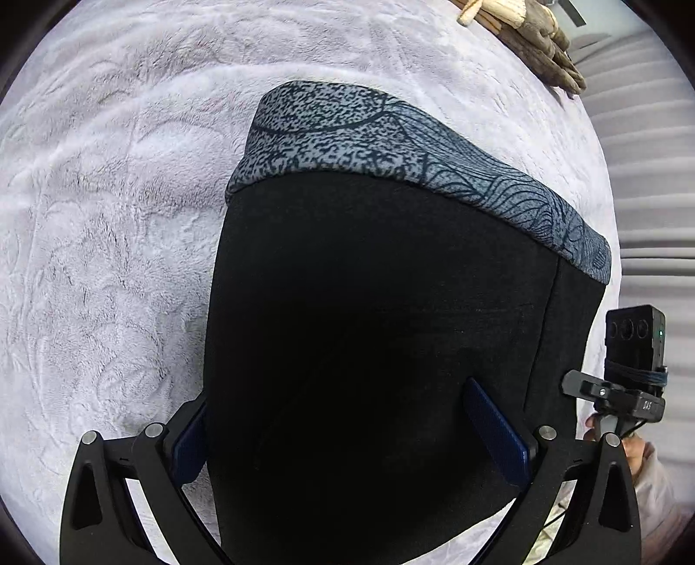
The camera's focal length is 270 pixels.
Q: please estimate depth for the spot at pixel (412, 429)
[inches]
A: 4.0 in
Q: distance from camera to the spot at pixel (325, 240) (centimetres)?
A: 8.6 cm
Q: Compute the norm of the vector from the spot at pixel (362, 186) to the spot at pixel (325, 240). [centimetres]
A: 2.4 cm
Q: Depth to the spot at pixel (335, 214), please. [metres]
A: 0.087 m
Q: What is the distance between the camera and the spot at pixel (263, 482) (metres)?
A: 0.079 m
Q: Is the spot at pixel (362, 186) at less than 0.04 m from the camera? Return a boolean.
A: false
